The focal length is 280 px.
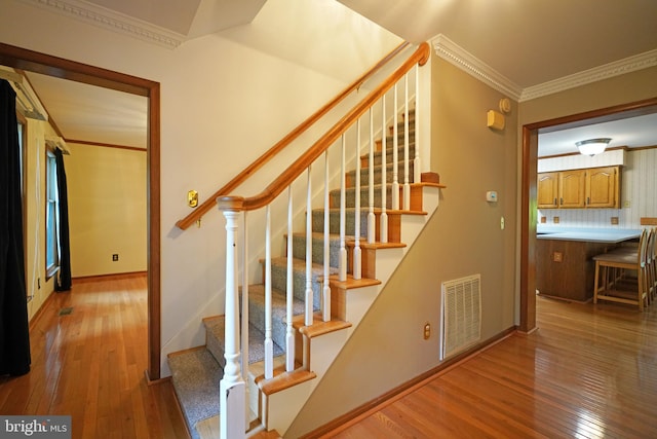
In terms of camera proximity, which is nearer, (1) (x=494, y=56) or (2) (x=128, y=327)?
(1) (x=494, y=56)

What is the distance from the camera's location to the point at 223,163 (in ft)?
7.05

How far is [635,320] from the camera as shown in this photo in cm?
325

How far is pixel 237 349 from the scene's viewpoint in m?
1.16

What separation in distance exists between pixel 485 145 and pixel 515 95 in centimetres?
83

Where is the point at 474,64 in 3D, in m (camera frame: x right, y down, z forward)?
(1.21, -1.28, 2.30)

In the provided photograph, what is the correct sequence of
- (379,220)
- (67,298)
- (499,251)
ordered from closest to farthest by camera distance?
1. (379,220)
2. (499,251)
3. (67,298)

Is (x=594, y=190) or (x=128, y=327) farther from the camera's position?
(x=594, y=190)

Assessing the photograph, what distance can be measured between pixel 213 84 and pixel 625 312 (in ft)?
17.5

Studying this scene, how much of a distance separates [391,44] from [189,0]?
7.81 feet

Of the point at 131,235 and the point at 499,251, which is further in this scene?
the point at 131,235

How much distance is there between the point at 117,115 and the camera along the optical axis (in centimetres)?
369

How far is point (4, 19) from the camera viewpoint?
146cm

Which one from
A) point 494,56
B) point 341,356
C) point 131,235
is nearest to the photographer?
point 341,356

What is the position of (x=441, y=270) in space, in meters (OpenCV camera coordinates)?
(0.87, 0.39, 2.14)

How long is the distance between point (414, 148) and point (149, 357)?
2476 mm

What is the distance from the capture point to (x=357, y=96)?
297 cm

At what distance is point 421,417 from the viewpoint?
65.9 inches

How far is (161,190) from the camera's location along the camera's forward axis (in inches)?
74.9

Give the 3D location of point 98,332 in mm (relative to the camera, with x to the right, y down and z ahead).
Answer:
(-2286, 1120, 2768)

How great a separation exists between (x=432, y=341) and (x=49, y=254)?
530 centimetres

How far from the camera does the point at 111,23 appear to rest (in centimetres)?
169

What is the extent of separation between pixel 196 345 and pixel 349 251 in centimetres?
132
